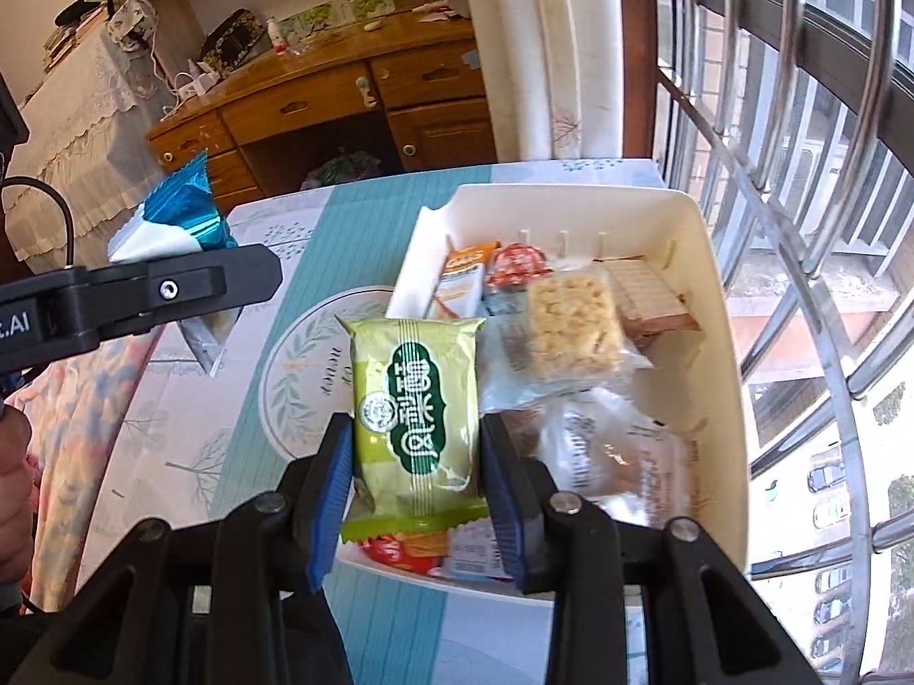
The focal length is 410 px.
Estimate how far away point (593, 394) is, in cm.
23.6
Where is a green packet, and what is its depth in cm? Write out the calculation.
Pixel: (415, 389)
Opposite edges: (354, 430), (477, 428)
Size in the image = √((477 - 354)² + (430 - 428)²) = 123 px
True size ≈ 3.4 cm
Distance from the camera = focal length × true size / size in the image = 410 × 3.4 / 123 = 11.3 cm
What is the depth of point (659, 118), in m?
0.58
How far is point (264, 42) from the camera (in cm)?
126.7
